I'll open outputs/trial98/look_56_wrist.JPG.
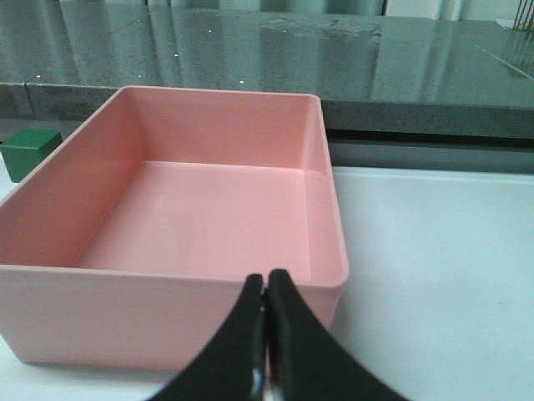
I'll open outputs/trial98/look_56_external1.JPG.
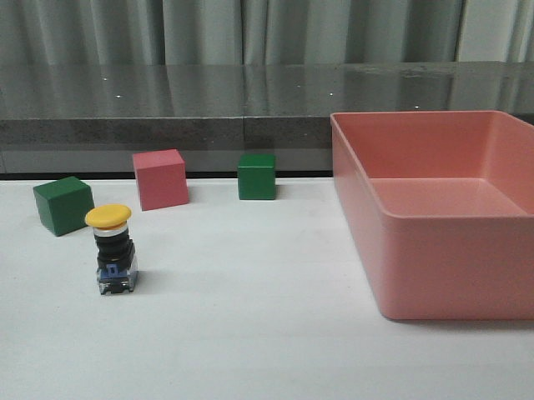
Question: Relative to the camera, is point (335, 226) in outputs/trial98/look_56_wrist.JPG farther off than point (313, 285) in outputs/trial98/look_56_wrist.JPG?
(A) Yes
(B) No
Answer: (A)

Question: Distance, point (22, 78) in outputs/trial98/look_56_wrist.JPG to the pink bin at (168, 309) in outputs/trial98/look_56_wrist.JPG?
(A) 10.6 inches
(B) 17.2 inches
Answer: (B)

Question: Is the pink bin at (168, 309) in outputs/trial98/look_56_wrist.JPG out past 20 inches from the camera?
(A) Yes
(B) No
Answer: (B)

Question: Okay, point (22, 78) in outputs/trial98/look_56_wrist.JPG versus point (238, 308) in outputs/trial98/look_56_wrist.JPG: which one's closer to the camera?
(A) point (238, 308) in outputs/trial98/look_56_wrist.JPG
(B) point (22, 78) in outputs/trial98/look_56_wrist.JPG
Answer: (A)

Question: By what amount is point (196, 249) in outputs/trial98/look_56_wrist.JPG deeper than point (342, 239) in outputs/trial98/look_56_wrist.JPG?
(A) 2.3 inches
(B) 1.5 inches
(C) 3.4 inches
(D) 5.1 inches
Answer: (D)

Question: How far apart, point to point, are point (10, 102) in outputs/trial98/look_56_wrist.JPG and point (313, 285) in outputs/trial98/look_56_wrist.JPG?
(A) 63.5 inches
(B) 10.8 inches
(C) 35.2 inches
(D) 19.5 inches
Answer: (D)

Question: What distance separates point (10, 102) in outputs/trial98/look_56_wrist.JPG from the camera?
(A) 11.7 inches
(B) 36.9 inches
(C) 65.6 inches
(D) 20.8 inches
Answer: (D)

